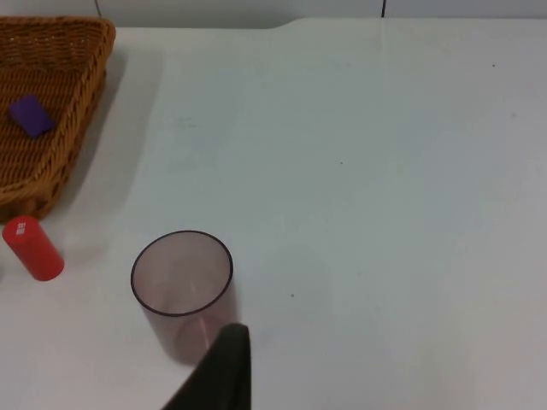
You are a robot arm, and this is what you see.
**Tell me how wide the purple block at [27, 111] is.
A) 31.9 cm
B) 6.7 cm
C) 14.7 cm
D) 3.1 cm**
D) 3.1 cm

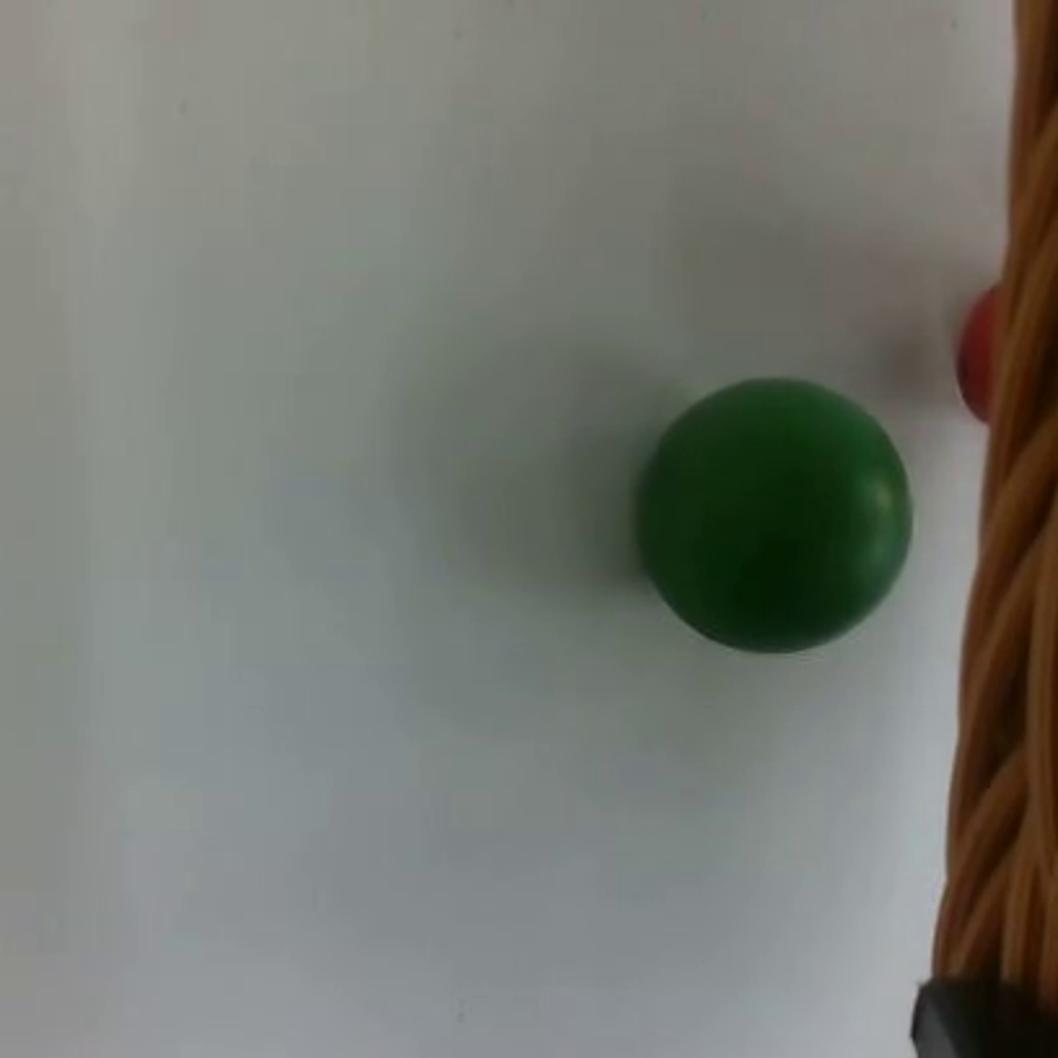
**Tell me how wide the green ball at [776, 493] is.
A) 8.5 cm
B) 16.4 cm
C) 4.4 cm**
C) 4.4 cm

